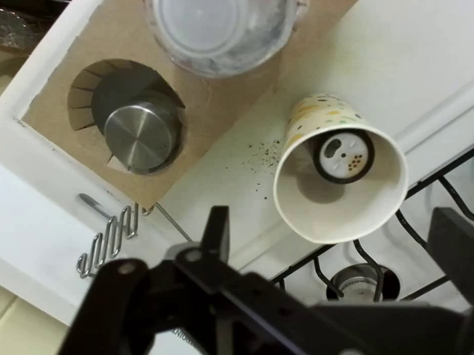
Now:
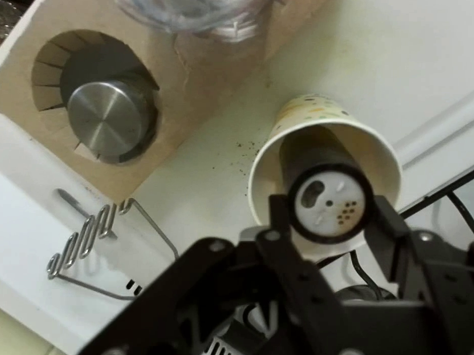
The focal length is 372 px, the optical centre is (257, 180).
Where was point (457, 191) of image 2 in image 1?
[447, 176]
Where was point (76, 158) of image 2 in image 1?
[109, 170]
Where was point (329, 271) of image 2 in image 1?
[328, 253]
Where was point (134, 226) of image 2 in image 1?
[153, 224]
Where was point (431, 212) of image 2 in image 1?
[424, 195]
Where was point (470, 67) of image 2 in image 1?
[458, 67]
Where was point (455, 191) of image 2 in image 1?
[446, 176]
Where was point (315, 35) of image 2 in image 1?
[317, 44]
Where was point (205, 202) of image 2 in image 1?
[219, 199]
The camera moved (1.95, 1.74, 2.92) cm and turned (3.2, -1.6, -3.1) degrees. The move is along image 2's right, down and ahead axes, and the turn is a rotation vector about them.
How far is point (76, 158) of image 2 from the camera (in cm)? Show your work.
In image 1: (109, 170)
Lens distortion: small
Corrected for the turn = (109, 170) rotated by (-3.2, 1.6, 3.1) degrees = (121, 183)
Disparity in x = 121 - 76 = 45 px
Pixels from centre = 121 - 257 = -136 px
Depth = (focal length * move right - pixels from centre * move ahead) / disparity = (372 * 1.95 - (-136) * 2.92) / 45 = (725.4 - (-397.12)) / 45 = 1122.52 / 45 = 24.9 cm
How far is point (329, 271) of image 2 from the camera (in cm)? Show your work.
In image 1: (328, 253)
Lens distortion: small
Corrected for the turn = (328, 253) rotated by (-3.2, 1.6, 3.1) degrees = (335, 279)
Disparity in y = 279 - 271 = 8 px, too small to triangulate
Depth ~ 42.9 cm
